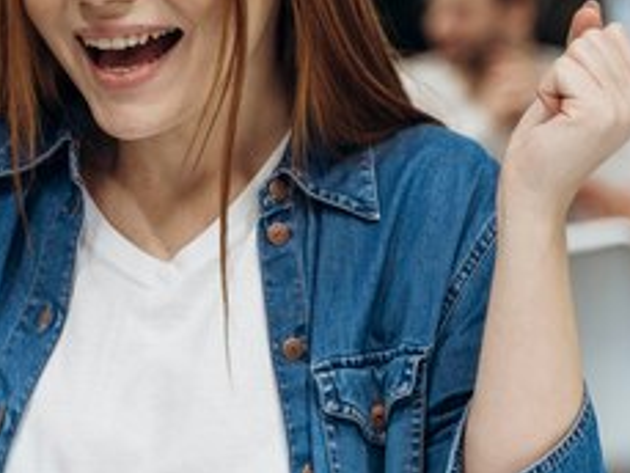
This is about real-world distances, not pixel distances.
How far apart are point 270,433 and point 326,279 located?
0.36ft

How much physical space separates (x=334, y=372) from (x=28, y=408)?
0.20 meters

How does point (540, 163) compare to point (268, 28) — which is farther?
point (268, 28)

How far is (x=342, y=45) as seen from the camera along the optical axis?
5.32ft

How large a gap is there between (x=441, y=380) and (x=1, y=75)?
39 cm

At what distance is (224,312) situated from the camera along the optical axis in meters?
1.60

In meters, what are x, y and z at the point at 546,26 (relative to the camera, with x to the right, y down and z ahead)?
(0.77, -0.70, 8.22)

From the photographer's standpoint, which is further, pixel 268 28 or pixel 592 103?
pixel 268 28

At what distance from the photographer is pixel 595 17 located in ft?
4.77

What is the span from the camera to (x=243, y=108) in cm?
167

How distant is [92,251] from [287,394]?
19 centimetres

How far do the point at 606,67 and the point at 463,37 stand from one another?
132 inches

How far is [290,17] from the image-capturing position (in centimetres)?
170

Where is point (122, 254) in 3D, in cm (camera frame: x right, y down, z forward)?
(-13, 1, 165)

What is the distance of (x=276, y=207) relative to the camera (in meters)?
1.61

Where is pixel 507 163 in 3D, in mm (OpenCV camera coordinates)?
(113, -43, 1441)

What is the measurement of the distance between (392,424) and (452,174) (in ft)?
0.58

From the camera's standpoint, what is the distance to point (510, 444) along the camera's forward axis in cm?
147

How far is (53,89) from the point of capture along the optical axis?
66.4 inches

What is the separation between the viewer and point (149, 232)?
1.66 m
